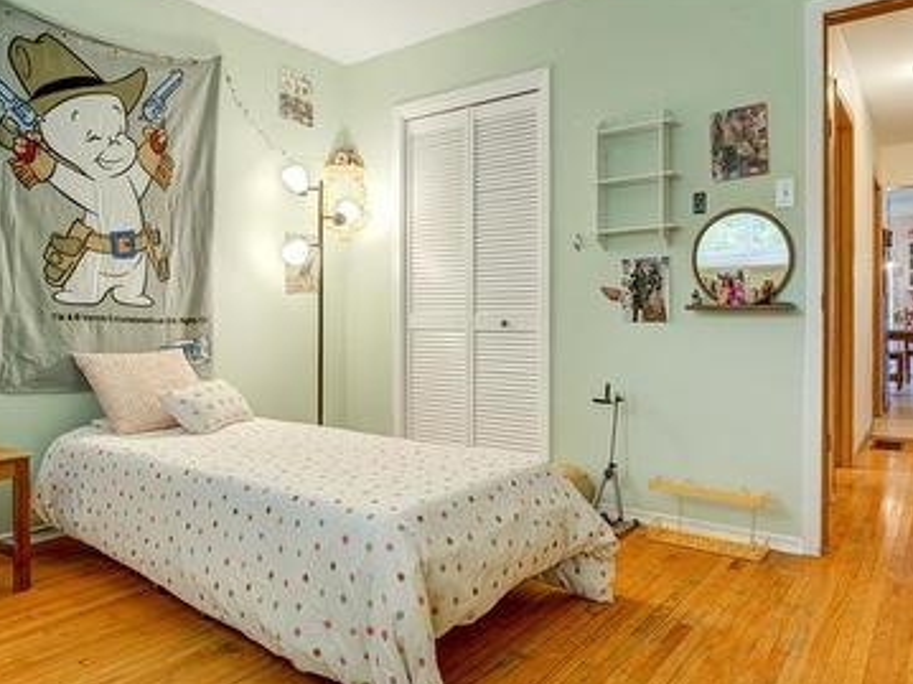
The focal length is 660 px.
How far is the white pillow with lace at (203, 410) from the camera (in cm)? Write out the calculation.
Opposite edges: (171, 418), (242, 394)
Real size ≈ 31.3 cm
Size in the image = √((242 - 171)² + (418 - 394)²) = 75 px
Depth = focal length · real size / size in the image = 660 · 31.3 / 75 = 275.4 cm
